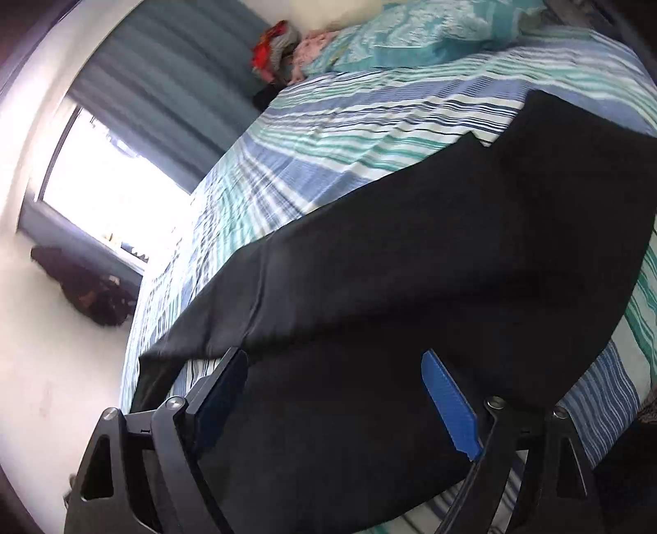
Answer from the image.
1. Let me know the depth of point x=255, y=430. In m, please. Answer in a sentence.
The z-distance from the camera to point x=255, y=430 is 0.161 meters.
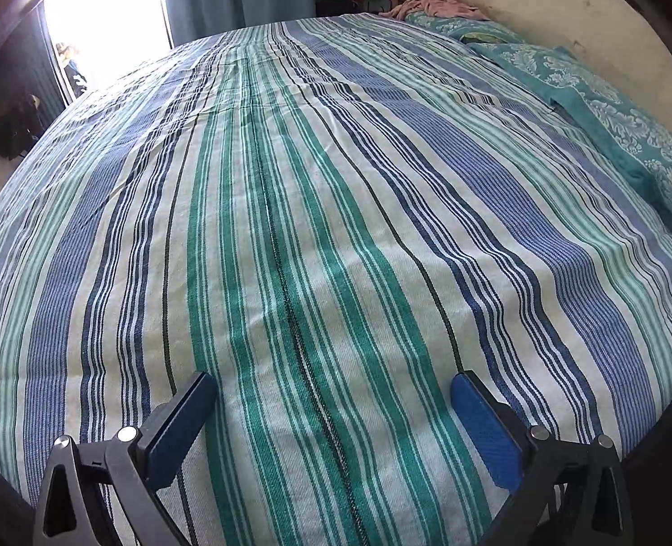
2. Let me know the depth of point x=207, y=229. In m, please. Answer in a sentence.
The z-distance from the camera to point x=207, y=229 is 0.139 meters.
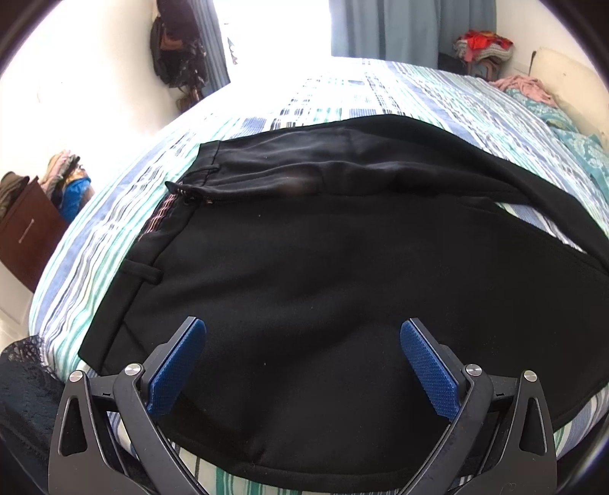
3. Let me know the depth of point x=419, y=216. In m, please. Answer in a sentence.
The z-distance from the camera to point x=419, y=216 is 0.164 meters.
